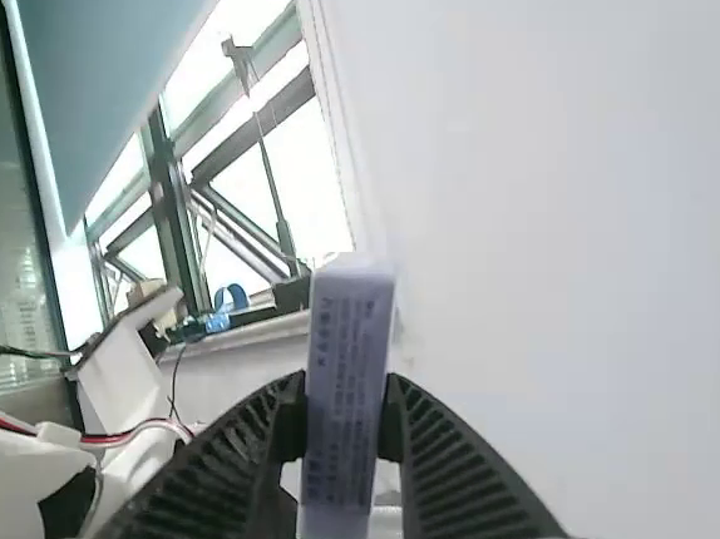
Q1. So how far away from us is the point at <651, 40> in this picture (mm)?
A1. Roughly 441 millimetres

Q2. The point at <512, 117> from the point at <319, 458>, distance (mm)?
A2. Roughly 495 millimetres

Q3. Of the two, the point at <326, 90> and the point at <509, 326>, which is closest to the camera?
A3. The point at <509, 326>

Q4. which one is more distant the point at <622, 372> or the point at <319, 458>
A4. The point at <622, 372>

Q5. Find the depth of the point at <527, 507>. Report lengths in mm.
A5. Roughly 84 millimetres

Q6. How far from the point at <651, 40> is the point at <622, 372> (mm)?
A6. Roughly 278 millimetres

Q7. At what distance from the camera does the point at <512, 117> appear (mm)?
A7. Roughly 552 millimetres

